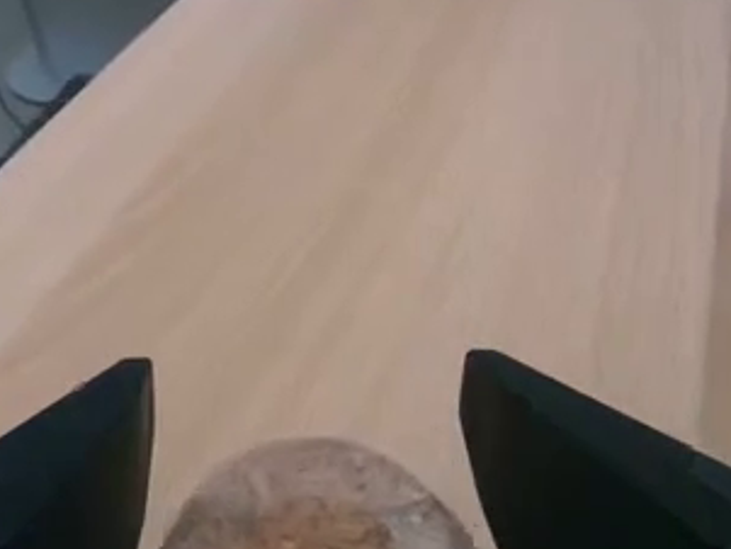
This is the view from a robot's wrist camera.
Length of the straight line joining the spot at (132, 290) and the spot at (32, 377)?
1. 3.3 centimetres 2. 2.2 centimetres
Answer: 1
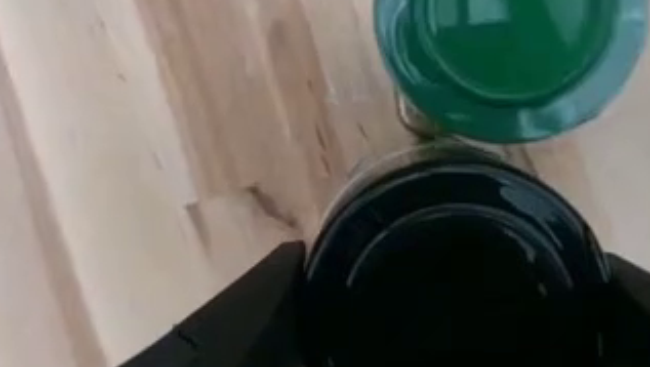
Length of the straight line joining the spot at (624, 298) and the spot at (435, 169)?
1. 3.0 centimetres 2. 14.6 centimetres 3. 1.4 centimetres 4. 6.7 centimetres
Answer: 1
